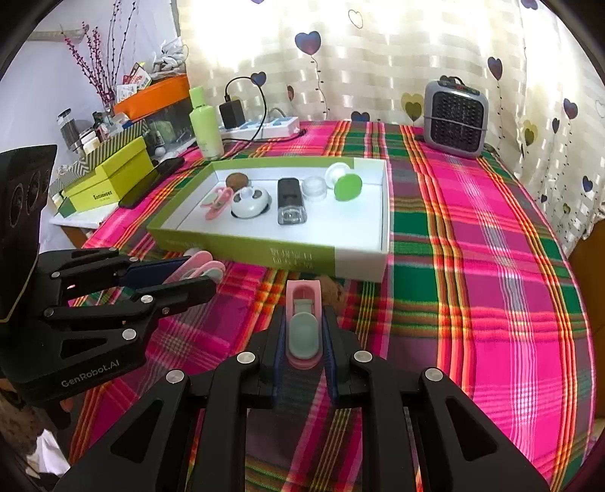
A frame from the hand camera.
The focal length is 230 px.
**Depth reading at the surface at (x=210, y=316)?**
0.173 meters

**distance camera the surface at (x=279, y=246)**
0.172 meters

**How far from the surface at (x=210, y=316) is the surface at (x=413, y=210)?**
0.224 meters

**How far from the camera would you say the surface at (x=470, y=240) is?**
0.188 meters

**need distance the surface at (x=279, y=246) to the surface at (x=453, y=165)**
0.321 meters

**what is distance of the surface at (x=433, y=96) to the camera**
0.269 meters

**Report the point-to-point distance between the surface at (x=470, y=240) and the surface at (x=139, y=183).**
0.566 meters

